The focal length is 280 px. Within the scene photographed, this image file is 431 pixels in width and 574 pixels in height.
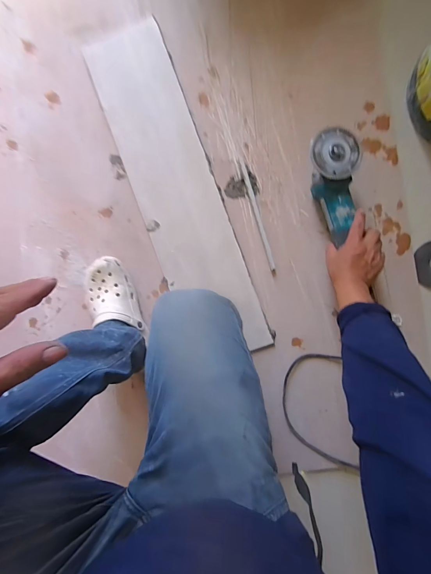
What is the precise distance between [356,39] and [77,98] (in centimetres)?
64.4

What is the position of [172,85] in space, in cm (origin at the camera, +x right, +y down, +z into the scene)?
(-9.7, -45.6, 63.8)

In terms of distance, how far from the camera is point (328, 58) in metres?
0.621

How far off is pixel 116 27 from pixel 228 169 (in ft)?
1.357

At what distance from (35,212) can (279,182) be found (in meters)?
0.584

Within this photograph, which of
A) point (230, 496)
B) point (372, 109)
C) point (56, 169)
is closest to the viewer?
point (230, 496)

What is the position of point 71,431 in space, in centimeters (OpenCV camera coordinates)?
(-35.2, 35.4, 69.0)

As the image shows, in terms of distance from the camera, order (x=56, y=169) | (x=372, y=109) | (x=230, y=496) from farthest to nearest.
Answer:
1. (x=56, y=169)
2. (x=372, y=109)
3. (x=230, y=496)

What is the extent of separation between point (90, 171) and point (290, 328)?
1.963ft

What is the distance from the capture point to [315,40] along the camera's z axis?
61.4cm

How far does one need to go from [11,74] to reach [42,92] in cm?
9.0

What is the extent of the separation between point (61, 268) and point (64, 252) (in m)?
0.040

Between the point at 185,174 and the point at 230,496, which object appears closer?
the point at 230,496

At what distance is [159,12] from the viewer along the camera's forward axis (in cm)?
63.6

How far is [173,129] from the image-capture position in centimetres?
63.8

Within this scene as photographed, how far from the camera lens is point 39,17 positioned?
65.8 cm

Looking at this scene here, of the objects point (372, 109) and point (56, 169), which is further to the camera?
point (56, 169)

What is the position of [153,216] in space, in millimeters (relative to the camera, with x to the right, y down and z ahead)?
(-143, -163, 649)

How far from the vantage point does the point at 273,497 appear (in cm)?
37.3

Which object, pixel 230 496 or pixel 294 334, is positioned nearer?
pixel 230 496

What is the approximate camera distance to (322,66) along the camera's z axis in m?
0.619

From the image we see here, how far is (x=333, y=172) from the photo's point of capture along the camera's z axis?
530 millimetres

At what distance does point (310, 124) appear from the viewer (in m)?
0.622
